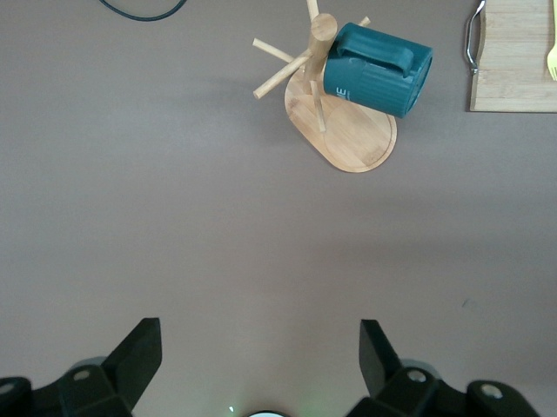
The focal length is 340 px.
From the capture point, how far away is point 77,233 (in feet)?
2.122

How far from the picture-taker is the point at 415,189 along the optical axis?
0.616 metres

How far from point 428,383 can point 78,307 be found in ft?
2.429

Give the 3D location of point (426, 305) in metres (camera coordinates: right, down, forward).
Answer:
(0.281, 0.181, 0.652)

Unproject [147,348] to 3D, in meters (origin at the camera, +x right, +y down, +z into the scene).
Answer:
(-0.054, 0.056, 0.136)

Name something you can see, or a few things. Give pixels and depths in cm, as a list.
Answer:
- cup (379, 58): 32.4 cm
- rack (335, 112): 58.8 cm

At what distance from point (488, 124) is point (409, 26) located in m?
0.221

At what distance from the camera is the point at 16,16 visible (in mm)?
586

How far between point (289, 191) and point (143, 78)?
0.330m

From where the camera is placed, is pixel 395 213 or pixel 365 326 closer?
pixel 365 326

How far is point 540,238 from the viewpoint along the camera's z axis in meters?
0.624

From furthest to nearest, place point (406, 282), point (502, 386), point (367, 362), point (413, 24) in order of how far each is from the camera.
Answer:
point (406, 282) → point (413, 24) → point (367, 362) → point (502, 386)

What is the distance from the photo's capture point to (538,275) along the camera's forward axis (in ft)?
2.087

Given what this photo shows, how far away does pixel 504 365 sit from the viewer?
0.668 metres

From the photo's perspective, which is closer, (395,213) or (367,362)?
(367,362)

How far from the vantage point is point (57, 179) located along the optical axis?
63.1 centimetres

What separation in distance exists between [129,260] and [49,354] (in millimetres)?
276

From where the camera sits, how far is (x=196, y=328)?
67.2cm
